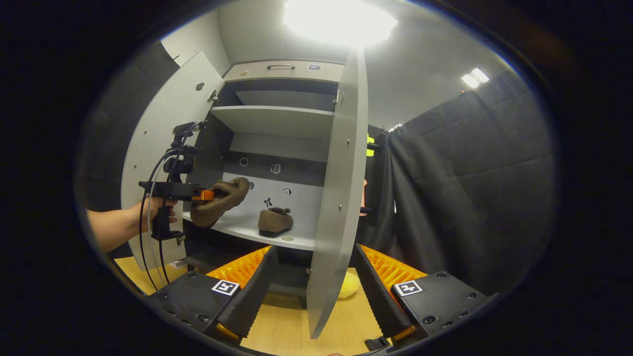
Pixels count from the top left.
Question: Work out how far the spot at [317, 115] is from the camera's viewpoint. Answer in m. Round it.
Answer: 0.48

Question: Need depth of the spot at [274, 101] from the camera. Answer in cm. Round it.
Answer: 62

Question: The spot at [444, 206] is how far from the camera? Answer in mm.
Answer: 690

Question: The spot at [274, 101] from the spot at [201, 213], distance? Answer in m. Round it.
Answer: 0.60

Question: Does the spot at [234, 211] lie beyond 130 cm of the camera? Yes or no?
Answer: No

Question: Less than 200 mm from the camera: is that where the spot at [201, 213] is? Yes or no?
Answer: No

